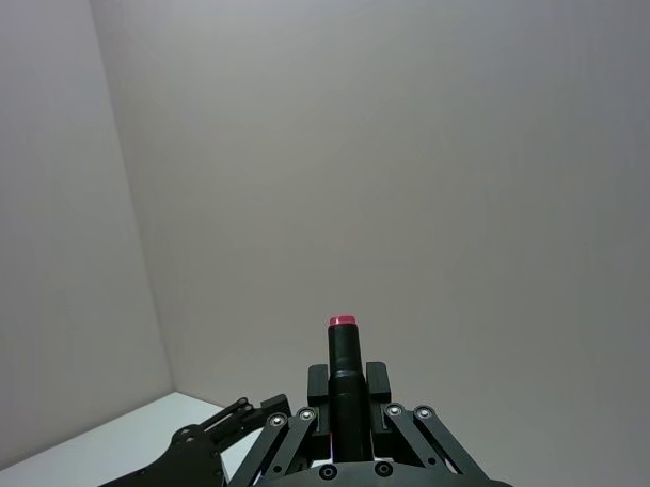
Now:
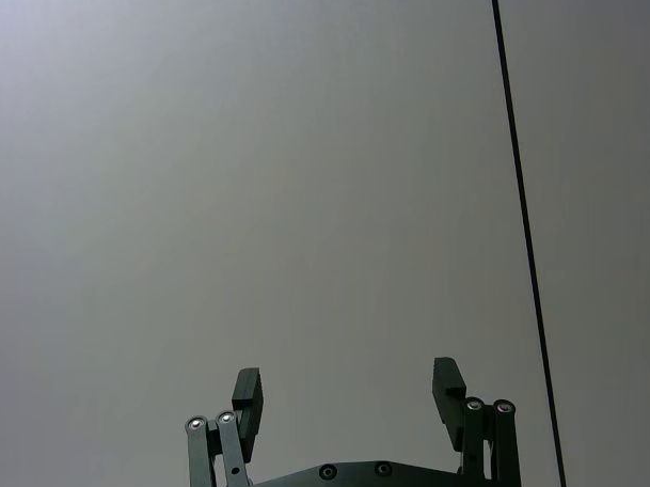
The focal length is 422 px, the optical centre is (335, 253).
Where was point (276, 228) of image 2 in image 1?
[564, 56]
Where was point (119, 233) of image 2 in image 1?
[363, 99]
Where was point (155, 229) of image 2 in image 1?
[404, 87]
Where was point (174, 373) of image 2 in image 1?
[412, 249]
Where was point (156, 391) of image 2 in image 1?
[390, 269]
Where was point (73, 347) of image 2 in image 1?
[309, 227]
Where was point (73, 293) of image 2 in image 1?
[313, 171]
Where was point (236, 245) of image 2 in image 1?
[504, 89]
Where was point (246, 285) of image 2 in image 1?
[512, 138]
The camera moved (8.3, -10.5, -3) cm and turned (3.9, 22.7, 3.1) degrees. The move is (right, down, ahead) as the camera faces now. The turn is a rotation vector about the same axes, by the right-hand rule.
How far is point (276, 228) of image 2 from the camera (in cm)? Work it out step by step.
In image 1: (564, 56)
Lens distortion: small
With the camera's turn undone = (564, 56) rotated by (-3.9, -22.7, -3.1) degrees = (366, 104)
Disparity in y = 104 - 228 = -124 px
Pixels from centre = 104 - 253 = -149 px
Depth = (focal length * move down - pixels from centre * move ahead) / disparity = (422 * (-10.5) - (-149) * (-3)) / (-124) = (-4431 - 447) / (-124) = -4878 / (-124) = 39.3 cm
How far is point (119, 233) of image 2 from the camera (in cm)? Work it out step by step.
In image 1: (363, 99)
Lens distortion: small
With the camera's turn undone = (363, 99) rotated by (-3.9, -22.7, -3.1) degrees = (184, 127)
Disparity in y = 127 - 233 = -106 px
Pixels from centre = 127 - 253 = -126 px
Depth = (focal length * move down - pixels from centre * move ahead) / disparity = (422 * (-10.5) - (-126) * (-3)) / (-106) = (-4431 - 378) / (-106) = -4809 / (-106) = 45.4 cm
